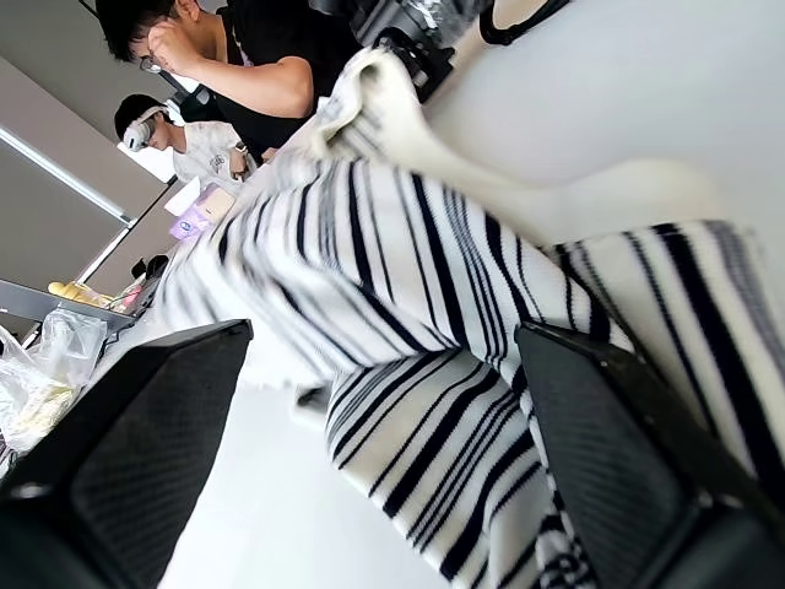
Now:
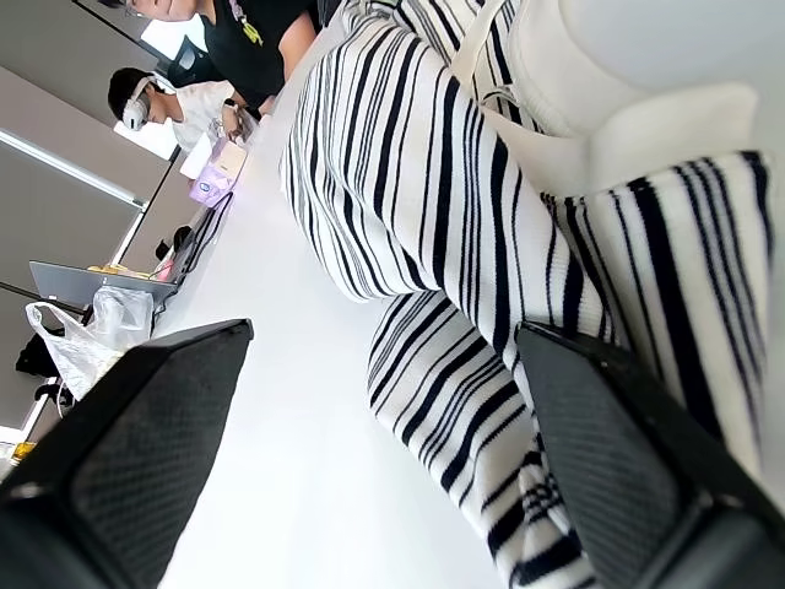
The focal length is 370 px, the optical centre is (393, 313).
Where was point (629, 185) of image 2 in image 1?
moved
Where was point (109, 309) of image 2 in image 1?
[58, 333]
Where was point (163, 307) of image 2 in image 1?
[116, 337]
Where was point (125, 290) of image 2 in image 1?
[80, 315]
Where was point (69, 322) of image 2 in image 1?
[10, 343]
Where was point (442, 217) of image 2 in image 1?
moved
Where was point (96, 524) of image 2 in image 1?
on the gripper
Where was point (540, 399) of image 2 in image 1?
on the gripper
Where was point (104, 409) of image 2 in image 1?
on the gripper
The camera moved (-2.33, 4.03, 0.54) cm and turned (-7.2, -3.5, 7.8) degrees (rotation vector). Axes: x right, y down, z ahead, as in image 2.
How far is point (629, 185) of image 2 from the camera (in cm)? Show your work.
In image 1: it moved, so can't triangulate
Estimated depth ≈ 9.2 cm
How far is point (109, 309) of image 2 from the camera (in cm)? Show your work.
In image 1: (58, 333)
Lens distortion: small
Without the rotation = (58, 333) rotated by (7.2, 3.5, -7.8) degrees = (101, 328)
Disparity in y = 328 − 309 = 19 px
Pixels from centre = 328 − 313 = 15 px
Depth = (focal length × move down − pixels from centre × move ahead) / disparity = (370 × 4.03 − 15 × 0.54) / 19 = (1491.1 − 8.1) / 19 = 1483 / 19 = 78.1 cm
